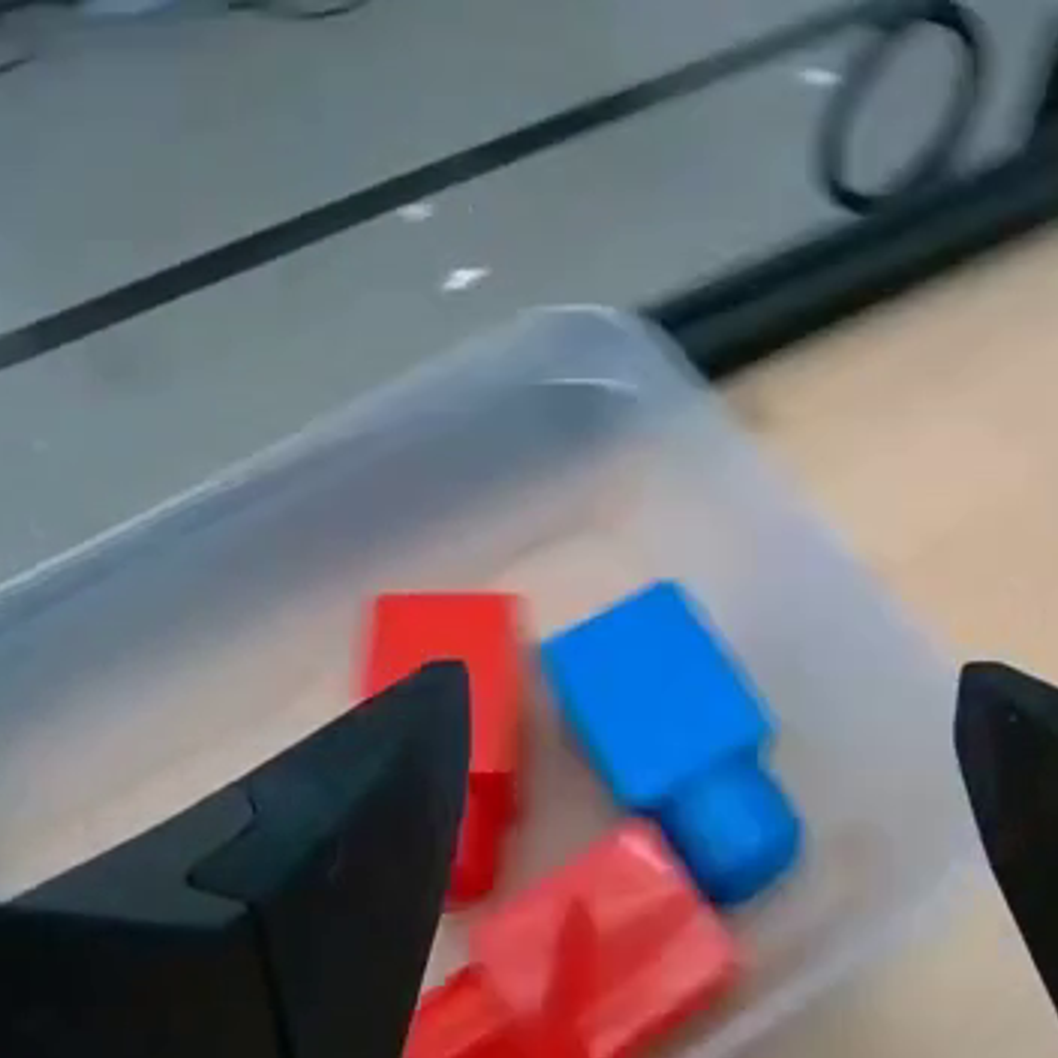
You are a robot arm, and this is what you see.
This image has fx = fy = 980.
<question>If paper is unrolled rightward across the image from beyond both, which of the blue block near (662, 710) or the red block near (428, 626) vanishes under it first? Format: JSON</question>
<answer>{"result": "the red block"}</answer>
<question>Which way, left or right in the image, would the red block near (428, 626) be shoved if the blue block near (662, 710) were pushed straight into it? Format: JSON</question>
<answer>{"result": "left"}</answer>
